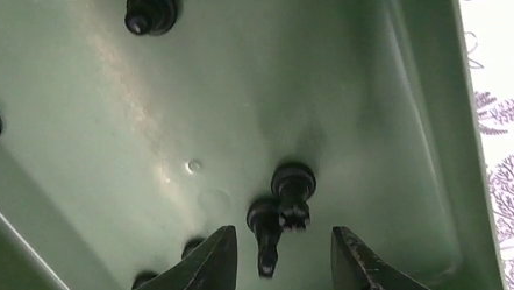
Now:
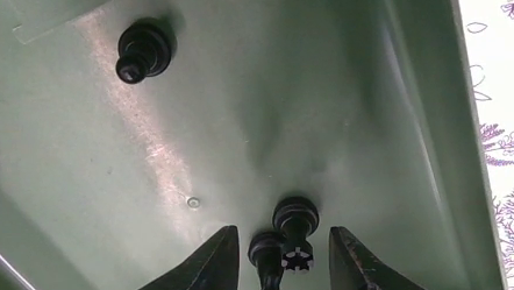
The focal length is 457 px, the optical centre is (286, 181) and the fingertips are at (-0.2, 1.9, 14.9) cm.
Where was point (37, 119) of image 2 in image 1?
[45, 78]
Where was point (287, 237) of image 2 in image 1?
[285, 200]
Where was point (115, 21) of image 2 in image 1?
out of view
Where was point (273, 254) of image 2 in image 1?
[271, 219]
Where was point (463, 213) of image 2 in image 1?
[457, 185]
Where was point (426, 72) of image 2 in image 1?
[424, 53]
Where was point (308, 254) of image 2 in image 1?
[305, 212]
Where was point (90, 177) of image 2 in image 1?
[93, 139]
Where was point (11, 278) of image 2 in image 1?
[11, 239]
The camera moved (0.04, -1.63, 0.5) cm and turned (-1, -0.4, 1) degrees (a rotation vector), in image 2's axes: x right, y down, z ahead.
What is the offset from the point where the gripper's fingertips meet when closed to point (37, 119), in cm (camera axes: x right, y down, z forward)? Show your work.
In image 1: (45, 78)
Lens distortion: small
Corrected for the turn = (45, 78) rotated by (1, 0.4, -1) degrees = (46, 74)
Shift in y = 74 - 119 = -45 px
Pixels from centre = 74 - 181 = -107 px
Depth = (focal length * move down - pixels from centre * move ahead) / shift = (457 * (-1.63) - (-107) * 0.5) / (-45) = (-744.91 - (-53.5)) / (-45) = -691.41 / (-45) = 15.4 cm
Right of the camera = (x - centre x) * depth / focal length = (37 - 286) * 15.4 / 457 = -8.4 cm
Down from the camera = (y - centre y) * depth / focal length = (119 - 181) * 15.4 / 457 = -2.1 cm
From the fingertips = (right, down, depth) - fingertips = (-8.4, -2.1, 15.4) - (-0.2, 1.9, 14.9) = (-8.2, -4.0, 0.5) cm
Is that point where the fingertips would close? no
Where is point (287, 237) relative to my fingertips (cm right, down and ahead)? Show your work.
In image 1: (285, 200)
Lens distortion: small
Corrected for the turn = (285, 200) rotated by (1, 0.4, -1) degrees = (288, 192)
Shift in y = 192 - 237 = -45 px
Pixels from centre = 192 - 181 = 11 px
Depth = (focal length * move down - pixels from centre * move ahead) / shift = (457 * (-1.63) - 11 * 0.5) / (-45) = (-744.91 - 5.5) / (-45) = -750.41 / (-45) = 16.7 cm
Right of the camera = (x - centre x) * depth / focal length = (287 - 286) * 16.7 / 457 = 0.0 cm
Down from the camera = (y - centre y) * depth / focal length = (237 - 181) * 16.7 / 457 = 2.0 cm
From the fingertips = (right, down, depth) - fingertips = (0.0, 2.0, 16.7) - (-0.2, 1.9, 14.9) = (0.2, 0.1, 1.8) cm
Is that point where the fingertips would close? maybe
